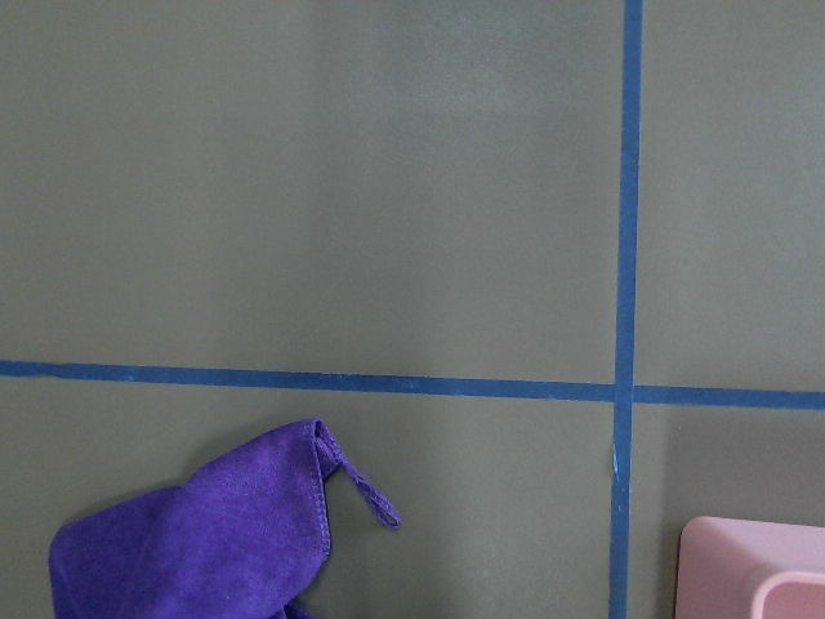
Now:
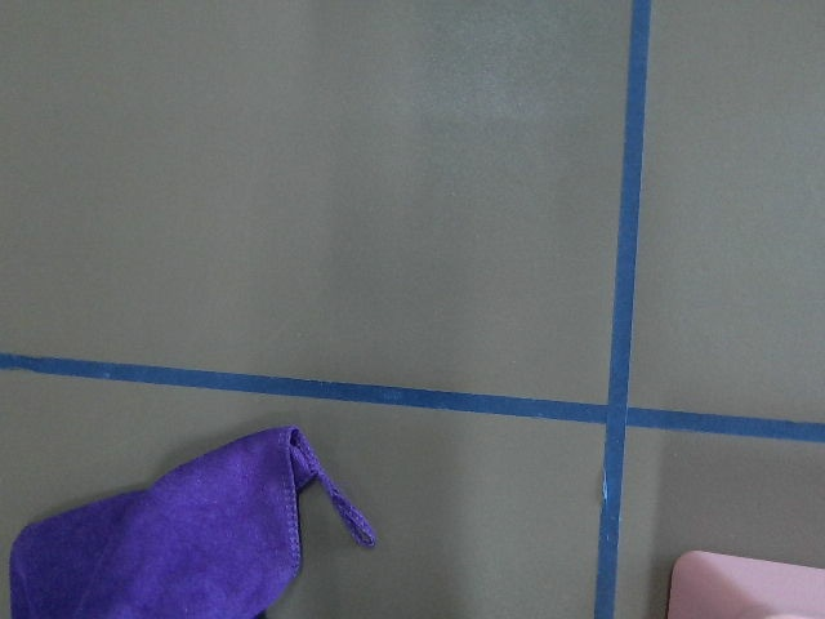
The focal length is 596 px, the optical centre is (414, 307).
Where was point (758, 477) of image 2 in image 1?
[758, 445]
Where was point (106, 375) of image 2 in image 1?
[130, 378]
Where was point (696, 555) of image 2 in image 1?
[704, 520]
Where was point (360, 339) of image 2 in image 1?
[375, 332]
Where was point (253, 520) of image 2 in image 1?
[283, 509]
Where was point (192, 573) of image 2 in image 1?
[230, 562]
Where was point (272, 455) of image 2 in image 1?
[298, 447]
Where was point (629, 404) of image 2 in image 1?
[635, 382]
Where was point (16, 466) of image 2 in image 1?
[47, 470]
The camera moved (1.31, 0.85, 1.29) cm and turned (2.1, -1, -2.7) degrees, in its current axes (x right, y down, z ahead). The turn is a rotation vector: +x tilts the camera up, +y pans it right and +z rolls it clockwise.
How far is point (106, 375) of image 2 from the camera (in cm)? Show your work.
Match in image 1: (130, 378)
Lens distortion: small
Corrected for the turn = (130, 378) rotated by (-2.1, 1, 2.7) degrees = (138, 386)
Parallax in x = 138 - 106 = 32 px
Pixels from centre = 138 - 414 = -276 px
Depth = (focal length * move right - pixels from centre * move ahead) / parallax = (596 * 1.31 - (-276) * 1.29) / 32 = (780.76 - (-356.04)) / 32 = 1136.8 / 32 = 35.5 cm
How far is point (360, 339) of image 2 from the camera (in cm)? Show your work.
Match in image 1: (375, 332)
Lens distortion: small
Corrected for the turn = (375, 332) rotated by (-2.1, 1, 2.7) degrees = (384, 352)
Parallax in x = 384 - 360 = 24 px
Pixels from centre = 384 - 414 = -30 px
Depth = (focal length * move right - pixels from centre * move ahead) / parallax = (596 * 1.31 - (-30) * 1.29) / 24 = (780.76 - (-38.7)) / 24 = 819.46 / 24 = 34.1 cm
